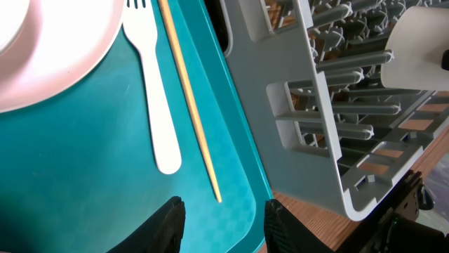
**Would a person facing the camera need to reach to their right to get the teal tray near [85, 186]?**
yes

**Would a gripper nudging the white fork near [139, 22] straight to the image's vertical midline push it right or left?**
right

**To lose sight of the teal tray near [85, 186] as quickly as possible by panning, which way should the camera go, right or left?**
right

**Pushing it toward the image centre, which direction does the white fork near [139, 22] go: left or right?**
right

